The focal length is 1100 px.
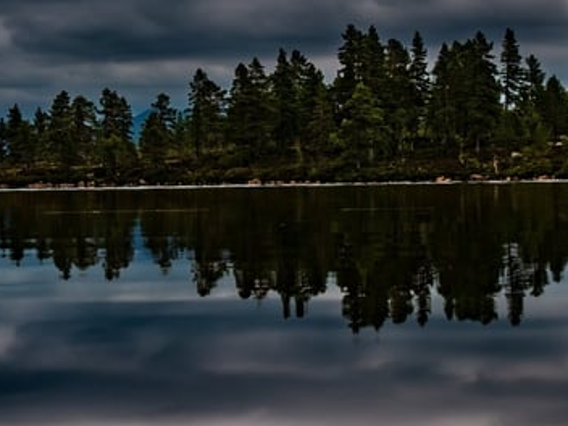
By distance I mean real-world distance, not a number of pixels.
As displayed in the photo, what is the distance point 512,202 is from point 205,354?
63649 millimetres

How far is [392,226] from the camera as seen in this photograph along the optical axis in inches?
2100

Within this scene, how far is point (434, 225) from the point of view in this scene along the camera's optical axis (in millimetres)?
54440

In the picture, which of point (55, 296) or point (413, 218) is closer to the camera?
point (55, 296)

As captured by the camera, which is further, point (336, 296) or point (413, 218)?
point (413, 218)

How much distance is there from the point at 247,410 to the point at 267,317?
29.0 feet

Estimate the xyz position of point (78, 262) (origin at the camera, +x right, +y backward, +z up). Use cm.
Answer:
(-725, -3860, -175)

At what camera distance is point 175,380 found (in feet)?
59.1

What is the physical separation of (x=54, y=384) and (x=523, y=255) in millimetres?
23532

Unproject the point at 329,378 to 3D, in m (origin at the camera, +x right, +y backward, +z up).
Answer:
(0.70, -17.98, -2.62)

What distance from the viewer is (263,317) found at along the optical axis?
24715mm

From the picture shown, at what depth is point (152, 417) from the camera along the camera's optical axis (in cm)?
1546

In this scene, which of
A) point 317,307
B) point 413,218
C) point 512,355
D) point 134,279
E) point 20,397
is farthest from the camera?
point 413,218

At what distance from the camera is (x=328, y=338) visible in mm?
21808

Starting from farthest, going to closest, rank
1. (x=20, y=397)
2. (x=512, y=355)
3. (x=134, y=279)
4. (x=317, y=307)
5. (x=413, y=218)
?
(x=413, y=218) > (x=134, y=279) > (x=317, y=307) > (x=512, y=355) > (x=20, y=397)

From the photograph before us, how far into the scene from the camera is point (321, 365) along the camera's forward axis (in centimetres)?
1905

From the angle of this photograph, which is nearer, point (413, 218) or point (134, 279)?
point (134, 279)

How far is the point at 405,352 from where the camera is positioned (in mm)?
20093

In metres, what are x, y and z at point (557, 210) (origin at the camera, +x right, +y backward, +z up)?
(15.99, -67.49, 0.22)

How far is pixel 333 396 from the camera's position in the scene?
54.7ft

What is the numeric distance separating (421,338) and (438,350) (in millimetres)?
1344

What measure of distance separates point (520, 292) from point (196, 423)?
1496 centimetres

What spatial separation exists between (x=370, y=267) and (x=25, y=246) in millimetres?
18380
